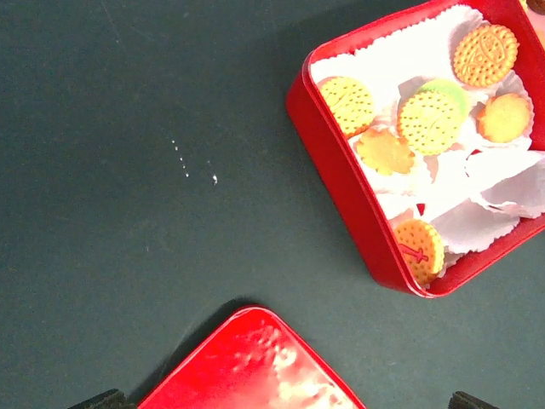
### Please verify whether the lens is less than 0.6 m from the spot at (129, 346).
yes

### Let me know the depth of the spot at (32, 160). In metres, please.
around 0.258 m

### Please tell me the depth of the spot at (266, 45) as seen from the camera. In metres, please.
around 0.293 m

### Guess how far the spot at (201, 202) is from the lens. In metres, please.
around 0.273 m

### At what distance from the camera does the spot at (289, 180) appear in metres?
around 0.285 m

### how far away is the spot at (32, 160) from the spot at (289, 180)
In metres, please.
around 0.179 m

